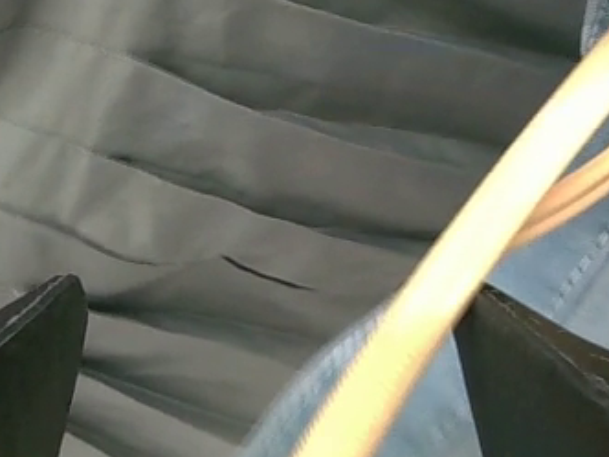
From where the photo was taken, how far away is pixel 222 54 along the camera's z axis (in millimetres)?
328

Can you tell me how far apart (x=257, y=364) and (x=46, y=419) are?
0.361m

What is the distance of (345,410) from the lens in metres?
0.136

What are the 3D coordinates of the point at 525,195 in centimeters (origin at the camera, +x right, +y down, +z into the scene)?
(4.1, -0.6, 13.2)

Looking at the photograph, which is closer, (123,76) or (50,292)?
(50,292)

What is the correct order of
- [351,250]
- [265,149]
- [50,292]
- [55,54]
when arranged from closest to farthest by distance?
1. [50,292]
2. [55,54]
3. [265,149]
4. [351,250]

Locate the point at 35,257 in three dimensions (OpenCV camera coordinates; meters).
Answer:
(-0.135, 0.015, 0.354)

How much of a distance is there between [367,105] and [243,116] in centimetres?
7.4

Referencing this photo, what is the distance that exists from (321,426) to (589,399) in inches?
2.43

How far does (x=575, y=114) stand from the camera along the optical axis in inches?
5.16

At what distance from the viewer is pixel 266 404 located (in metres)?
0.527

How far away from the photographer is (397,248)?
1.475ft

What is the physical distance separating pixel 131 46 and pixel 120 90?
2.1 centimetres

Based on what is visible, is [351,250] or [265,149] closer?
[265,149]

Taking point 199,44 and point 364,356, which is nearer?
point 364,356

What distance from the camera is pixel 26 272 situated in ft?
1.176

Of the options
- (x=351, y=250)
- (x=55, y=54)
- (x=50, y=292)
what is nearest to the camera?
(x=50, y=292)

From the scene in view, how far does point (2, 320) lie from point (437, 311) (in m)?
0.076

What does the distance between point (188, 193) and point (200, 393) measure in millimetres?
184

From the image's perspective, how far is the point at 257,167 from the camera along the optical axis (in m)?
0.367

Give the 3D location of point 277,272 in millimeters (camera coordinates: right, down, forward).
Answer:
(-16, 26, 425)

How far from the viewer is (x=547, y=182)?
13.3 centimetres

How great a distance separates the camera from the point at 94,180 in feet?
1.110
